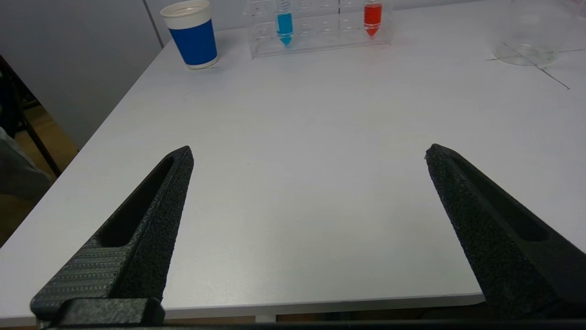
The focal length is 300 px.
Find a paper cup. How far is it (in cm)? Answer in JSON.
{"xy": [188, 14], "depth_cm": 44.1}
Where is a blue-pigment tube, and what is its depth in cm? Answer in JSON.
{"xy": [285, 38], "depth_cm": 50.9}
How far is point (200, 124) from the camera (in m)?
0.378
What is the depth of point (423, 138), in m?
0.311
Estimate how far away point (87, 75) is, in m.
0.801
